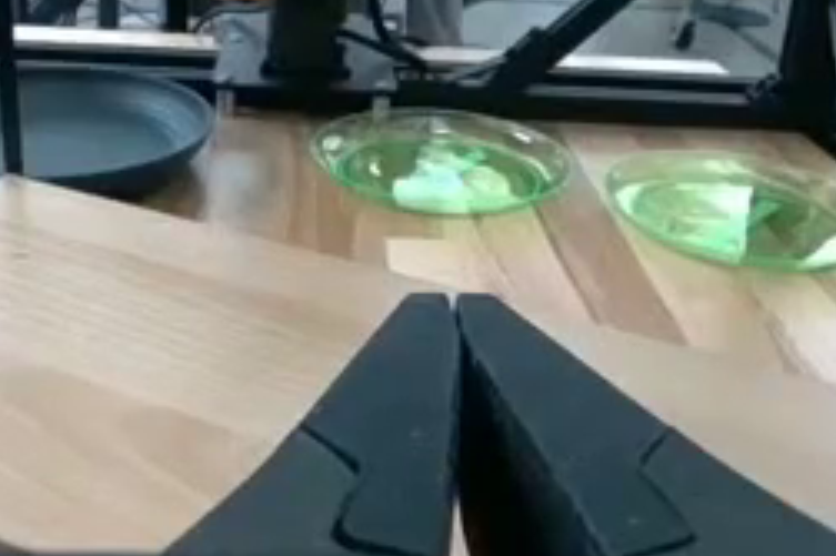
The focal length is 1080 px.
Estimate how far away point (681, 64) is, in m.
0.916
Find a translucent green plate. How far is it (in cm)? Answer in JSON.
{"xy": [434, 161], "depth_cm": 69.5}
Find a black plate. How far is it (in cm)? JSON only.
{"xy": [114, 128], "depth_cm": 71.0}
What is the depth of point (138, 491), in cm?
30.9
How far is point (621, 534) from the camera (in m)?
0.061
